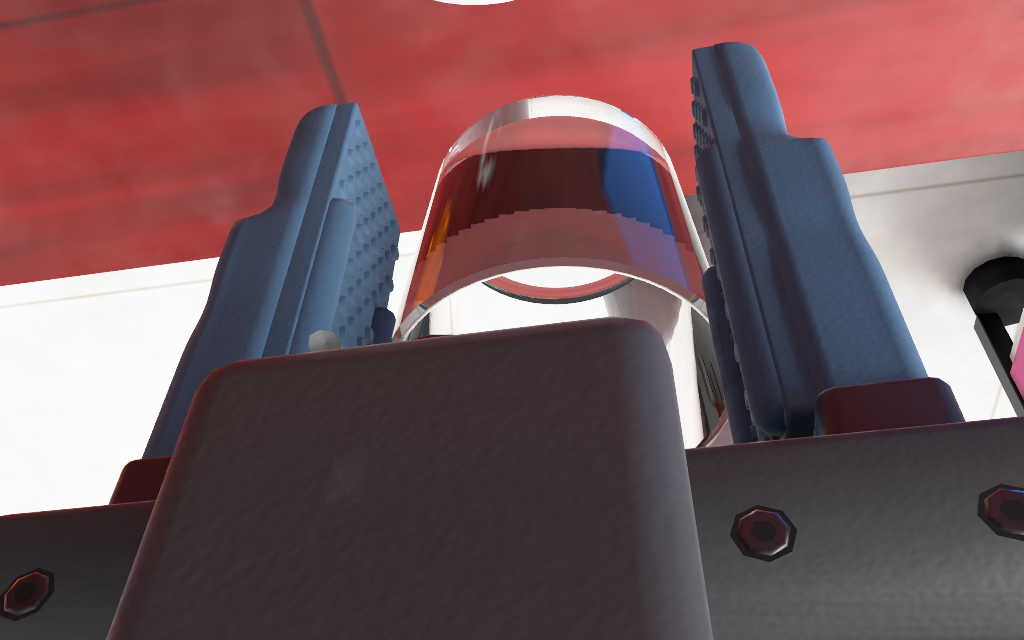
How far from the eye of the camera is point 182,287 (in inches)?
56.23

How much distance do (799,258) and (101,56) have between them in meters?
0.316

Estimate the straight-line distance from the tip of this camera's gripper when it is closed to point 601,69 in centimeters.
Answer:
19.7

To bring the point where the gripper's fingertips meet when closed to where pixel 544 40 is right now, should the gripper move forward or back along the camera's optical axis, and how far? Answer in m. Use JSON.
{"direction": "forward", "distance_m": 0.176}

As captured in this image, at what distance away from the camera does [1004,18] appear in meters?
0.322

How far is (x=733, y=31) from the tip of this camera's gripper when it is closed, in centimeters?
20.3

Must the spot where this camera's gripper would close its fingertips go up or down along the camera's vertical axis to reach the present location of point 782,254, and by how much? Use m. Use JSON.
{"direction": "down", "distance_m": 0.022}

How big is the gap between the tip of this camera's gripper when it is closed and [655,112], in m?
0.209

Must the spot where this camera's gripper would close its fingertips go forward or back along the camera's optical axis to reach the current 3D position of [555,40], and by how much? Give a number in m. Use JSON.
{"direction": "forward", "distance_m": 0.176}

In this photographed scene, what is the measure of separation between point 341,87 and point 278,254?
0.242 m

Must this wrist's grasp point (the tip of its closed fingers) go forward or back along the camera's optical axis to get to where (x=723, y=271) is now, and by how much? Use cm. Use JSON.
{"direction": "back", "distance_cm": 4.9}

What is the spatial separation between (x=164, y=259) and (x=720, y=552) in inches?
15.19

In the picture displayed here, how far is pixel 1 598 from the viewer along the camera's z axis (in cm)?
7.7

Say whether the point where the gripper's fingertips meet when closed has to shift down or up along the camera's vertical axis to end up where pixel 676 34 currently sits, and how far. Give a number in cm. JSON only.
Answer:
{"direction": "up", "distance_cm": 7.4}

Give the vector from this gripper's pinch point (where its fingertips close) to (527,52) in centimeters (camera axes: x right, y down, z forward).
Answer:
(0.2, -6.9, 18.0)

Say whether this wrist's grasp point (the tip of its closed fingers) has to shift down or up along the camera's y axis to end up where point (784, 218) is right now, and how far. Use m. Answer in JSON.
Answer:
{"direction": "down", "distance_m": 0.018}

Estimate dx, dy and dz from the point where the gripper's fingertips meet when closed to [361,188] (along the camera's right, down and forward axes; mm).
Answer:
(-28, 9, -10)

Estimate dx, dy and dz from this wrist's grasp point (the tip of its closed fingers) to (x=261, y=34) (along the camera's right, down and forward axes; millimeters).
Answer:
(-96, -75, 177)

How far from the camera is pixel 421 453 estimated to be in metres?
0.051

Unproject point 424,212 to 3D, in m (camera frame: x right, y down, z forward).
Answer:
(-0.038, -0.046, 0.388)
